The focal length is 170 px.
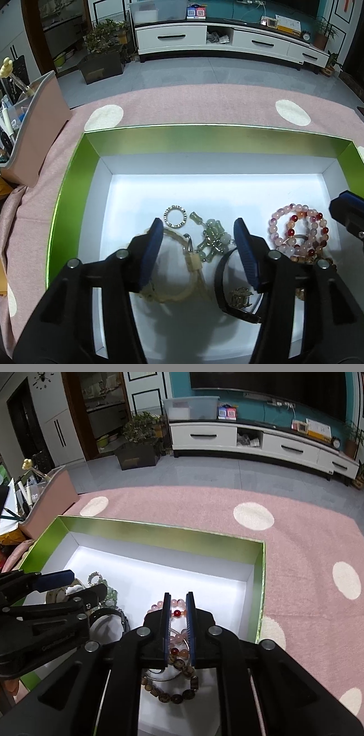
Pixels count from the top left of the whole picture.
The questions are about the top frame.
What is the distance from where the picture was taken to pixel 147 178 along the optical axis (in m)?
0.185

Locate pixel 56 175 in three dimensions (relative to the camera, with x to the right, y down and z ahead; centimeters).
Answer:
(-18.2, -0.8, 20.1)

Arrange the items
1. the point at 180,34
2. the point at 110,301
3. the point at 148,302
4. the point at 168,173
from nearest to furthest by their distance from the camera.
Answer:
1. the point at 110,301
2. the point at 148,302
3. the point at 168,173
4. the point at 180,34

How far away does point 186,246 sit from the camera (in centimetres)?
13.4

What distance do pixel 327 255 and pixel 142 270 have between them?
19.1 cm

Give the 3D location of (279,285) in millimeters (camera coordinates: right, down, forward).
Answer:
(39, 43, 53)

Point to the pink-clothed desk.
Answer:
[198, 107]

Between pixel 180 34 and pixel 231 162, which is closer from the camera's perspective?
pixel 231 162

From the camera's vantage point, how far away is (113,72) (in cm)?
117.5

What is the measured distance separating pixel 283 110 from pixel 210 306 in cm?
30.6

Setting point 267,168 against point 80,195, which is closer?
point 80,195

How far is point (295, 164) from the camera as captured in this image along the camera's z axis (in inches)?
6.26

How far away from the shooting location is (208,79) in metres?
1.091

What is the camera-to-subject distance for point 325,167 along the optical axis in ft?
0.529

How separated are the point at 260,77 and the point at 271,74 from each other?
0.563 feet

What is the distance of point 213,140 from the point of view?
13.6cm

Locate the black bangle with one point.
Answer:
(220,283)

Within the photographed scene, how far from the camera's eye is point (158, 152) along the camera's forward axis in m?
0.152

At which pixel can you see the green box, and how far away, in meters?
(68, 182), 0.113 meters

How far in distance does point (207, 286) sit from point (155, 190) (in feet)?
0.358
